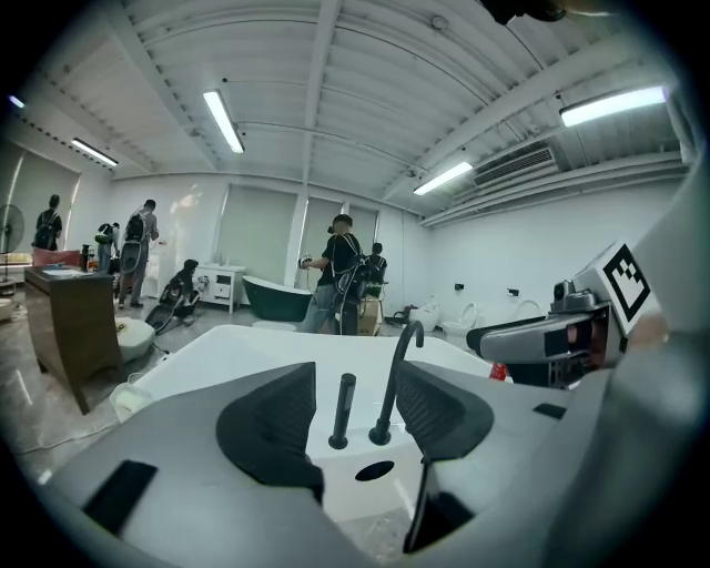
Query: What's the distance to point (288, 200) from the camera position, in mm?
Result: Close to 3875 mm.
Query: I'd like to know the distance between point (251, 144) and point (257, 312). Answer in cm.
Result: I get 342.4 cm.
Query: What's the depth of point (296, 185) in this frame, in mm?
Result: Approximately 3839 mm.
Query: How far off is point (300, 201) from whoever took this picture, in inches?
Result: It's about 153.7 in away.
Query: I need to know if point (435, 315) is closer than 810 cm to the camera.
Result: Yes
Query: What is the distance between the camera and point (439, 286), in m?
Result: About 4.663 m.
